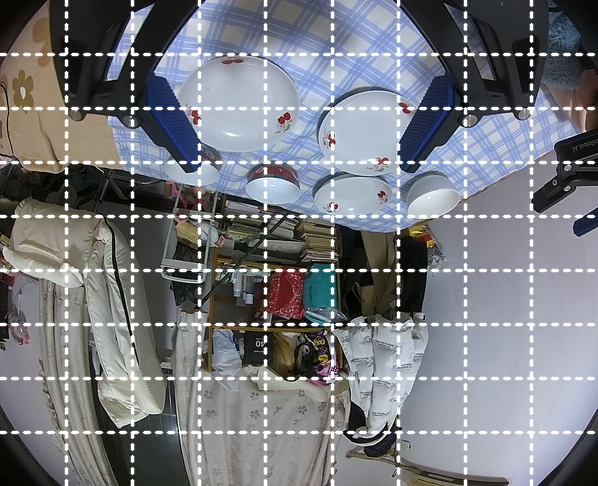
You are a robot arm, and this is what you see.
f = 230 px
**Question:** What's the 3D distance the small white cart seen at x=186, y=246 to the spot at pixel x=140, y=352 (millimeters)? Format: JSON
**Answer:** {"result_mm": 585}

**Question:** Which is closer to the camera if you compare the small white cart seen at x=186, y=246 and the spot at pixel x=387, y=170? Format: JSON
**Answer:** {"result": "spot at pixel x=387, y=170"}

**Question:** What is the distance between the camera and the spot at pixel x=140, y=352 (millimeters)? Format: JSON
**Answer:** {"result_mm": 594}

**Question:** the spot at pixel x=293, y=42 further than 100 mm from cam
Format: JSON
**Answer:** {"result": true}

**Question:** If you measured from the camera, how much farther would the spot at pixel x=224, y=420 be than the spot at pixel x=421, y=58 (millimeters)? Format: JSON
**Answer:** {"result_mm": 730}

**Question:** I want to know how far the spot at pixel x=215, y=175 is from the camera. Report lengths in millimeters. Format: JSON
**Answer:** {"result_mm": 431}

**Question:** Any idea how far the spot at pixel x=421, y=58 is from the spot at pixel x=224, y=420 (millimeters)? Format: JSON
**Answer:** {"result_mm": 1594}

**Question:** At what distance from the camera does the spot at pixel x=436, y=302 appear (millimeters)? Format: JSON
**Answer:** {"result_mm": 1238}

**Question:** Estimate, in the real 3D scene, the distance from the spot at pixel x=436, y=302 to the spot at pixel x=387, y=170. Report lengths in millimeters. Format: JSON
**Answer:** {"result_mm": 1205}

